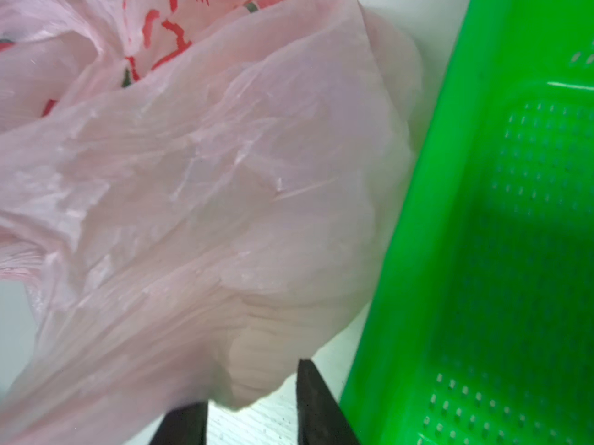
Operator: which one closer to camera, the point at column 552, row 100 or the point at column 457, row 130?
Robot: point at column 457, row 130
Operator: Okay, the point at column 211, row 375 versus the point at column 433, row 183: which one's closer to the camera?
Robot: point at column 211, row 375
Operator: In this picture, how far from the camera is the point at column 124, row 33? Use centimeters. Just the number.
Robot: 14.6
